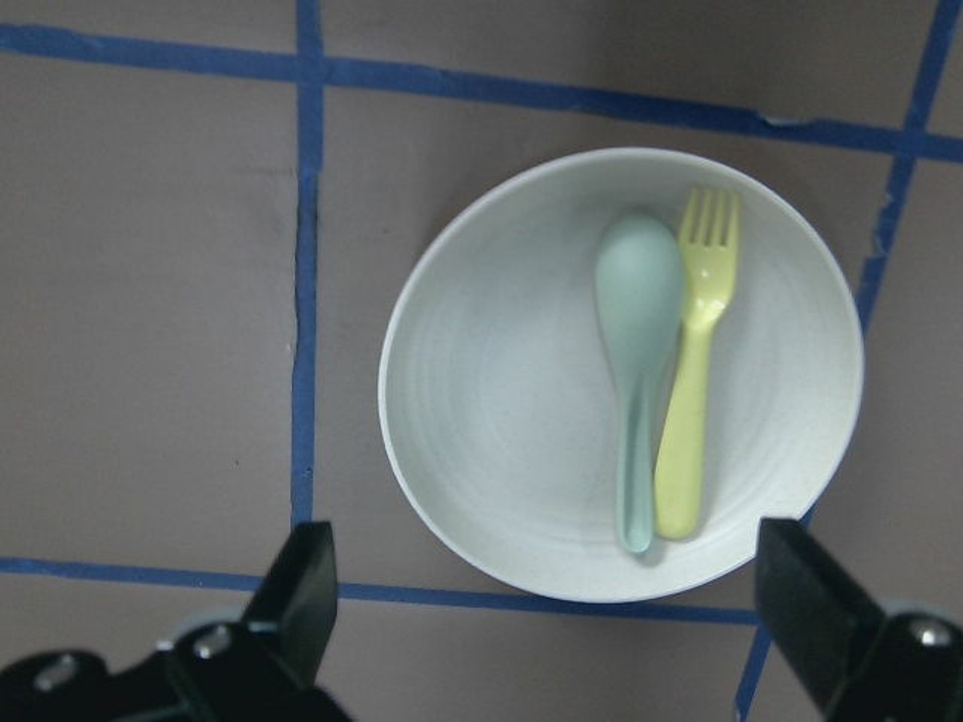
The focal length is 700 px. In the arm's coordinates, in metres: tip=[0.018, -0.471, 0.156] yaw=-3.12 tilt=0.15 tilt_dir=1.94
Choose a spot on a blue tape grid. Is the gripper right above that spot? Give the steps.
Blue tape grid: at (306, 68)
Where the gripper would land: (509, 328)
Error right in the image ≈ -0.075 m
Error up in the image ≈ 0.105 m
Image right, in the arm's axes = (cos(yaw), sin(yaw)) = (cos(-3.12), sin(-3.12)) = (-1.000, -0.022)
Image up, in the arm's axes = (-sin(yaw), cos(yaw)) = (0.022, -1.000)
Move = error right × image right + error up × image up = -0.075 × (-1.000, -0.022) + 0.105 × (0.022, -1.000) = (0.077, -0.103) m
New position = tip + move = (0.018, -0.471) + (0.077, -0.103) = (0.095, -0.574) m
Length of the move = √(0.077² + (-0.103)²) = 0.129 m
Lined up (within 0.02 m)? 0.129 ≥ 0.02, so no
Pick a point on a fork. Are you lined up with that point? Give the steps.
Fork: at (710, 218)
Where the gripper would land: (509, 328)
Error right in the image ≈ 0.079 m
Error up in the image ≈ 0.046 m
Image right, in the arm's axes = (cos(yaw), sin(yaw)) = (cos(-3.12), sin(-3.12)) = (-1.000, -0.022)
Image up, in the arm's axes = (-sin(yaw), cos(yaw)) = (0.022, -1.000)
Move = error right × image right + error up × image up = 0.079 × (-1.000, -0.022) + 0.046 × (0.022, -1.000) = (-0.078, -0.048) m
New position = tip + move = (0.018, -0.471) + (-0.078, -0.048) = (-0.060, -0.519) m
Length of the move = √((-0.078)² + (-0.048)²) = 0.092 m
Lined up (within 0.02 m)? 0.092 ≥ 0.02, so no
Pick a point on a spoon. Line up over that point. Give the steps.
Spoon: at (640, 277)
Where the gripper would land: (509, 328)
Error right in the image ≈ 0.052 m
Error up in the image ≈ 0.025 m
Image right, in the arm's axes = (cos(yaw), sin(yaw)) = (cos(-3.12), sin(-3.12)) = (-1.000, -0.022)
Image up, in the arm's axes = (-sin(yaw), cos(yaw)) = (0.022, -1.000)
Move = error right × image right + error up × image up = 0.052 × (-1.000, -0.022) + 0.025 × (0.022, -1.000) = (-0.051, -0.026) m
New position = tip + move = (0.018, -0.471) + (-0.051, -0.026) = (-0.033, -0.497) m
Length of the move = √((-0.051)² + (-0.026)²) = 0.057 m
Already lined up (within 0.02 m)? 0.057 ≥ 0.02, so no
